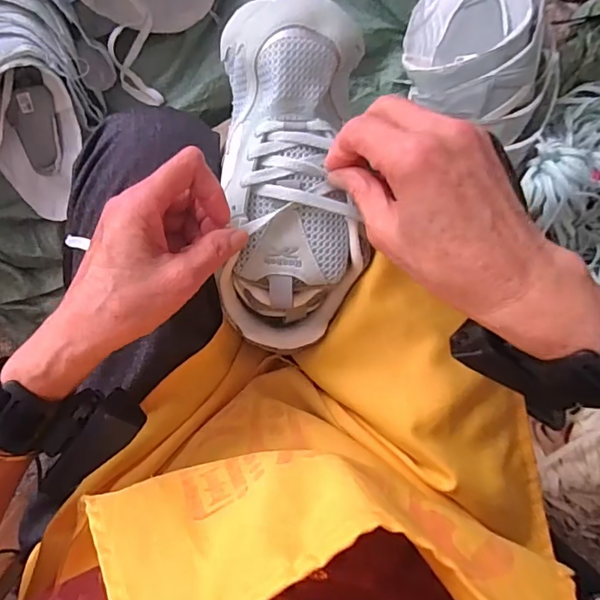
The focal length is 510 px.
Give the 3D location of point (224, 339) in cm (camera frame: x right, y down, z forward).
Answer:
(-6.1, 3.0, 38.6)

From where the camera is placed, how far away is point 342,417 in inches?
15.21

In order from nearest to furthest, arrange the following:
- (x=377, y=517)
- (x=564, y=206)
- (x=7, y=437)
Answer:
(x=377, y=517) < (x=7, y=437) < (x=564, y=206)

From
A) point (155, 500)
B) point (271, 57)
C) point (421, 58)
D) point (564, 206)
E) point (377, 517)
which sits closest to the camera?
point (377, 517)

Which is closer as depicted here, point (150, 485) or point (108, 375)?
point (150, 485)

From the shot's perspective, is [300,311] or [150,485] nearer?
[150,485]

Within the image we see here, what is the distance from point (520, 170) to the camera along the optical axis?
68.4 centimetres

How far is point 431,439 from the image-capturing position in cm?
36.4

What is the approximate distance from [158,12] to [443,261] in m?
0.639

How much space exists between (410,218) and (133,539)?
21.4 cm

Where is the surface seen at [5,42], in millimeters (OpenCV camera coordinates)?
(-368, -323, 561)

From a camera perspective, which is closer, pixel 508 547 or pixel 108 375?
pixel 508 547

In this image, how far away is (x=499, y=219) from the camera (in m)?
0.272

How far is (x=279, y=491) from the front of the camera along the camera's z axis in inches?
9.72

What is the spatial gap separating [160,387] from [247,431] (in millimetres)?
69

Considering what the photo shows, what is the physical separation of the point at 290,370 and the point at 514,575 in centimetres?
18.2

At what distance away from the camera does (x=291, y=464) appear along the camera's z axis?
0.268m

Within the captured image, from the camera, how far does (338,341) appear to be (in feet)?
1.237

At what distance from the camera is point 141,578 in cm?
23.3

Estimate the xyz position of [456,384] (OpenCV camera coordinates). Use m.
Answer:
(0.098, 0.055, 0.365)

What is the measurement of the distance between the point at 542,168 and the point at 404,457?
44.7cm

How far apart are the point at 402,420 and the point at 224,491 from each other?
0.138 metres

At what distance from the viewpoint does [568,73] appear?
0.745 meters
